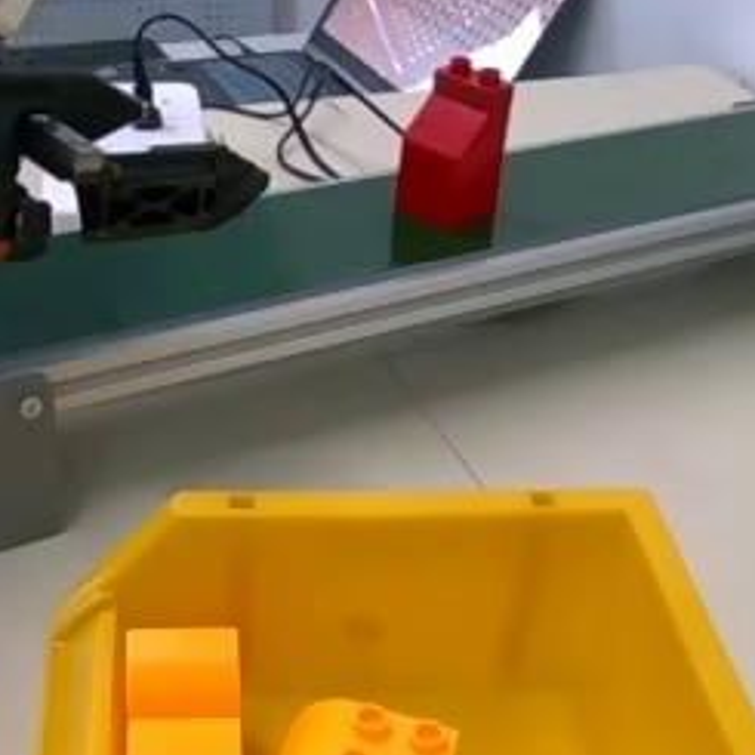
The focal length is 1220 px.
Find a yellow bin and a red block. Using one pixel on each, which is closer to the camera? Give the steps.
Yellow bin: pixel (540, 624), depth ~ 37.3 cm
Red block: pixel (457, 140), depth ~ 49.1 cm
Compare the depths: 37.3 < 49.1
Answer: yellow bin
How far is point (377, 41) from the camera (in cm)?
133.8
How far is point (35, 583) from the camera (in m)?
0.43
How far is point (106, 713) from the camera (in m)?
0.32
